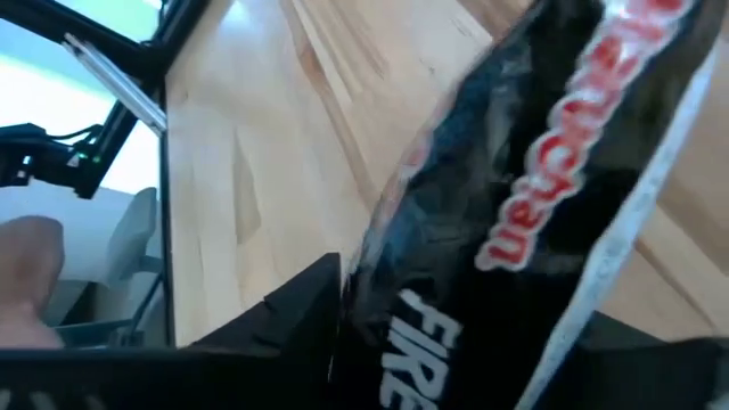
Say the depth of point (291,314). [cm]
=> Depth: 6.8 cm.
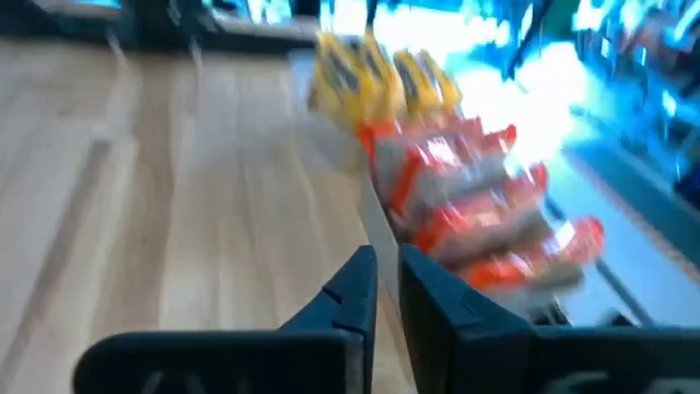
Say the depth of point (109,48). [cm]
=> Depth: 52.3 cm.
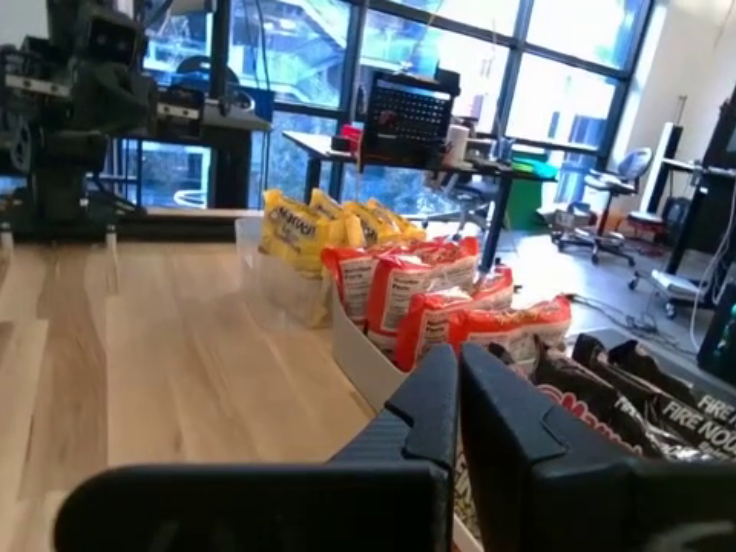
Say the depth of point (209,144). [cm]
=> Depth: 104.7 cm.
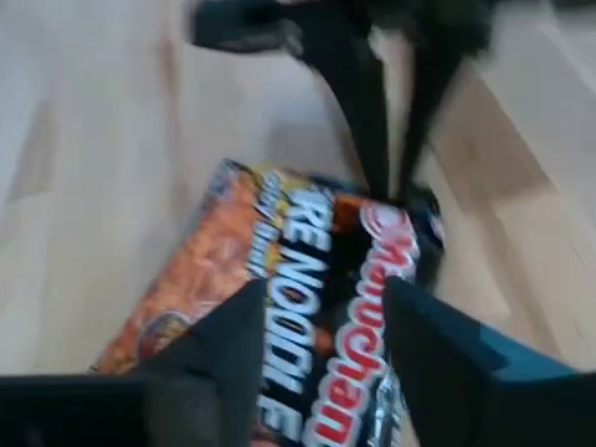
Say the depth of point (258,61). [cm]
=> Depth: 28.0 cm.
